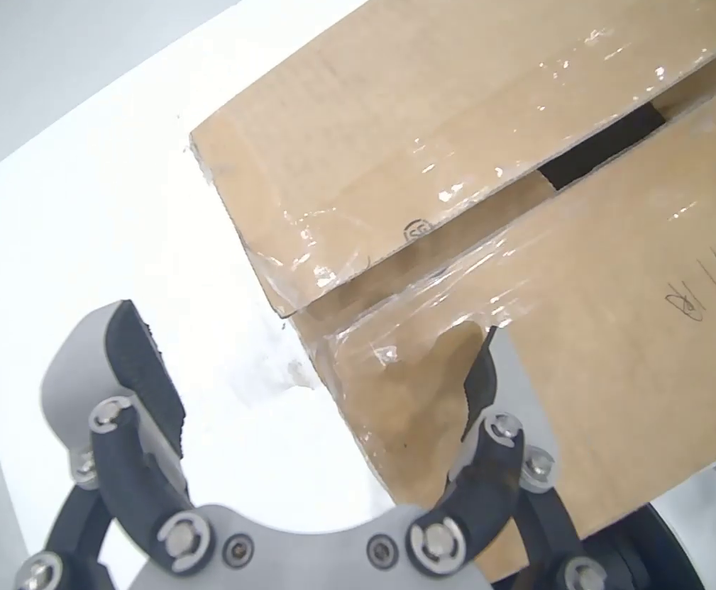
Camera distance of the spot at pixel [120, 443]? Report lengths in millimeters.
68mm.
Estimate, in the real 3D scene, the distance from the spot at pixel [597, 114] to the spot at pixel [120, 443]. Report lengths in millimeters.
195mm.
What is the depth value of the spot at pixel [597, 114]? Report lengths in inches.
5.6in.
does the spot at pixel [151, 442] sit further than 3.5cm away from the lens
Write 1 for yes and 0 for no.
1
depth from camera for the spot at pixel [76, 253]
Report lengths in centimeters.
34.1cm.
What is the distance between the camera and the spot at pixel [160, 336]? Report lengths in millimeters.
323mm.
